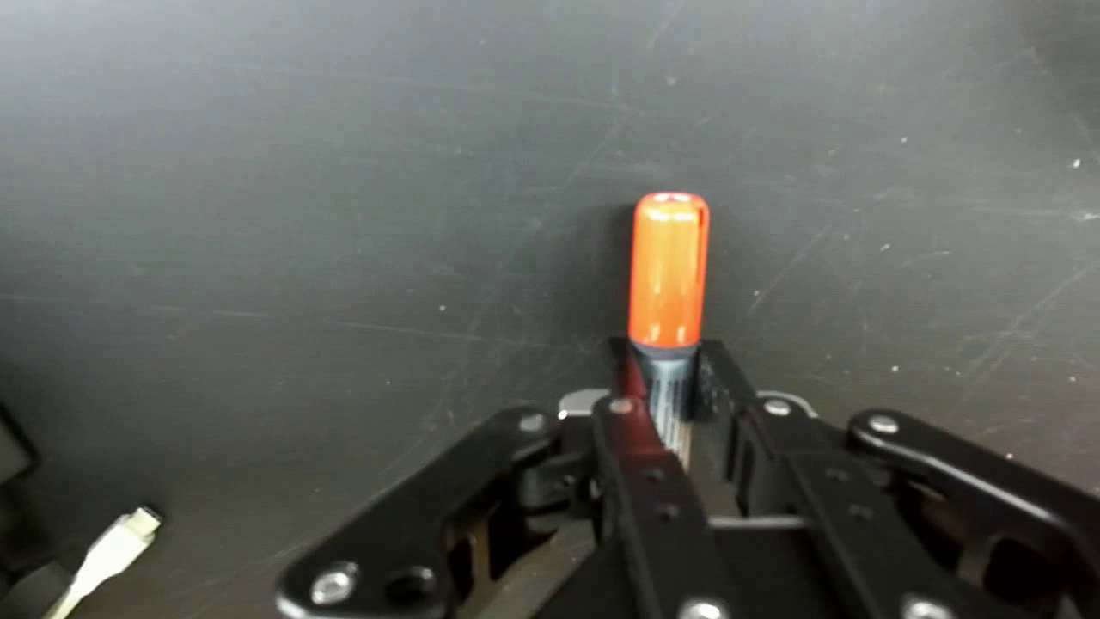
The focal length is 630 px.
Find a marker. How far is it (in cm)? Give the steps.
Position in the image: (670, 213)
Edge pixels: (629, 326), (700, 330)
Apparent size = √((700 - 629)² + (330 - 326)²) = 71 px
Real size ≈ 1.8 cm
Distance from the camera = focal length × real size / apparent size = 630 × 1.8 / 71 = 16.0 cm
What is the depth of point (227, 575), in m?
0.208
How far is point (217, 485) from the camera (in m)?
0.194
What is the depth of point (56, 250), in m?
0.164
